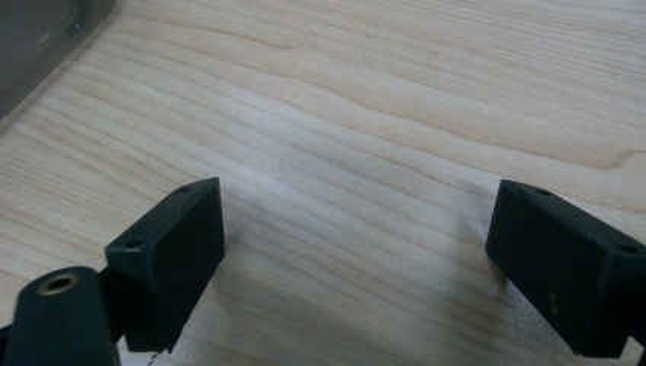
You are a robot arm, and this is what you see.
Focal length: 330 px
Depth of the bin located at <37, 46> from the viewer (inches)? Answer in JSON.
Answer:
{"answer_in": 5.6}
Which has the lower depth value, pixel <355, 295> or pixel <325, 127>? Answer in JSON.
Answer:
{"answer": "pixel <355, 295>"}
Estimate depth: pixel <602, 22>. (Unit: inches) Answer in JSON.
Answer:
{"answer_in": 5.8}
